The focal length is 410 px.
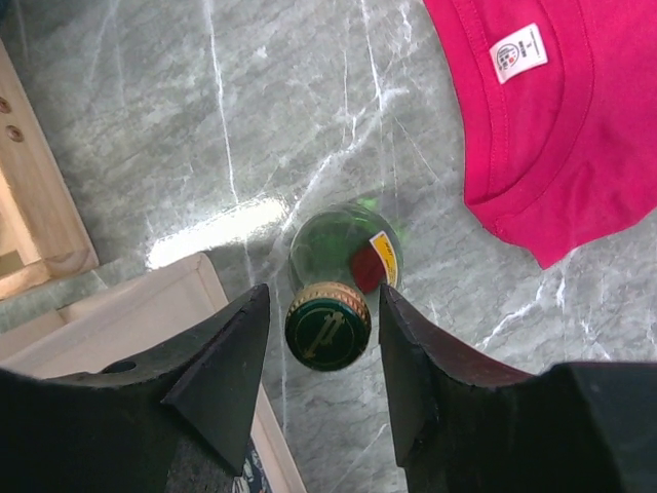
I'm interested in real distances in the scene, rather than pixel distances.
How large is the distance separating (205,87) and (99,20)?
0.096 metres

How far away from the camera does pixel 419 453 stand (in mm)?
73

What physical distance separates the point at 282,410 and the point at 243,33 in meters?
0.298

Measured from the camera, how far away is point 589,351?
309 mm

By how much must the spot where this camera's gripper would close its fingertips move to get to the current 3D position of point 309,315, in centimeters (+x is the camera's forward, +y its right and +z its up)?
(-2.3, -0.3, -0.4)

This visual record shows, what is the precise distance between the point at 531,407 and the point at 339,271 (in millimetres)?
152

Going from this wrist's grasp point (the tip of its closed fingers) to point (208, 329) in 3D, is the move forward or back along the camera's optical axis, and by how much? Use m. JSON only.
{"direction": "back", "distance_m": 0.050}

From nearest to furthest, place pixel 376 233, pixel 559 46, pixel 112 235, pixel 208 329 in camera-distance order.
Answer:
pixel 208 329, pixel 376 233, pixel 559 46, pixel 112 235

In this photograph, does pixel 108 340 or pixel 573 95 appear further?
pixel 573 95

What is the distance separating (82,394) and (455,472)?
0.174 feet

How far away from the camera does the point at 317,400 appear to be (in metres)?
0.334

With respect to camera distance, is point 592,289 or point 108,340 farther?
point 592,289

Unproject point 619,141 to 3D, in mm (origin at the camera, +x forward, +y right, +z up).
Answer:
(268, 190, 69)

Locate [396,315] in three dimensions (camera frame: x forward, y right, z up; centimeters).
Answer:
(10.9, 1.6, -1.9)

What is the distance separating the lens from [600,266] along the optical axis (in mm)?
299

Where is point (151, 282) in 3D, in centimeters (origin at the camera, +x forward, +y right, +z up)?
(25.3, -11.6, -2.4)

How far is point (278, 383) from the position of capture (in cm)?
33.4

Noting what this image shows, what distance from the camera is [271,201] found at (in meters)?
0.312

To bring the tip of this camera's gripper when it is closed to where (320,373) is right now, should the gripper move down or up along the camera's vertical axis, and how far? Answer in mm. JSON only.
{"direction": "down", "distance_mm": 87}

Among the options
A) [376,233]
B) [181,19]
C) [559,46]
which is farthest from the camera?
[181,19]

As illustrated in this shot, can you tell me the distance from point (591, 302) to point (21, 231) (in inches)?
16.35

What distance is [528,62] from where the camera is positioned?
0.256m

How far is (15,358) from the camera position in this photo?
0.490ft

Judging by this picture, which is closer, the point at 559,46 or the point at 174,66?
the point at 559,46

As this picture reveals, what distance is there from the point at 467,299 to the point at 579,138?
13.7 cm

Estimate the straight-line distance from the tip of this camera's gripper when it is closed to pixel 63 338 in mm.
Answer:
118

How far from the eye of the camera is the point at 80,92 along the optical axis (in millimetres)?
310
